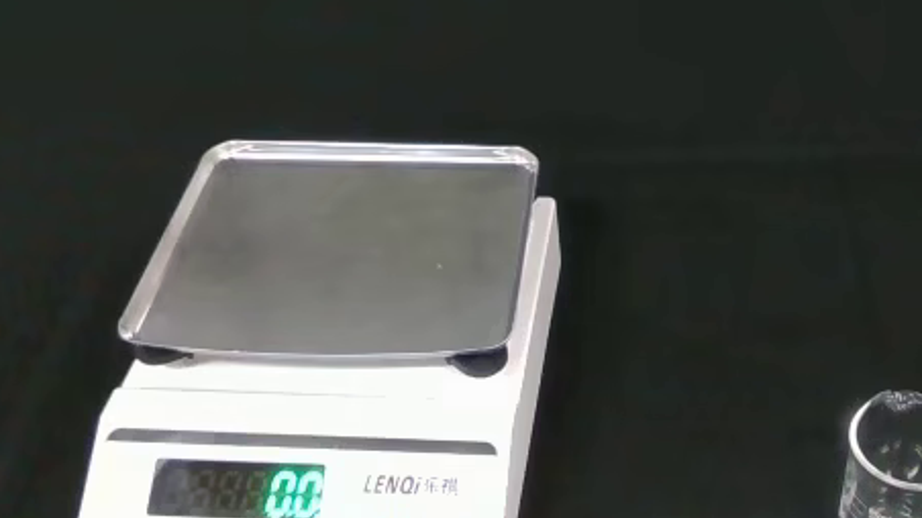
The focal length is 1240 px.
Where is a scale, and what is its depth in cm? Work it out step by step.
Position in the image: (333, 372)
Edges: (136, 352), (532, 418)
Span in the image = √((532 - 136)² + (418 - 352)²) = 401 px
True span ≈ 18.6 cm
Distance from the camera = focal length × true span / span in the image = 1240 × 18.6 / 401 = 57.5 cm
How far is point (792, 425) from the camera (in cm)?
63.8
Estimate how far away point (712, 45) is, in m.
0.90
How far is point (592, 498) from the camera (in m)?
0.60
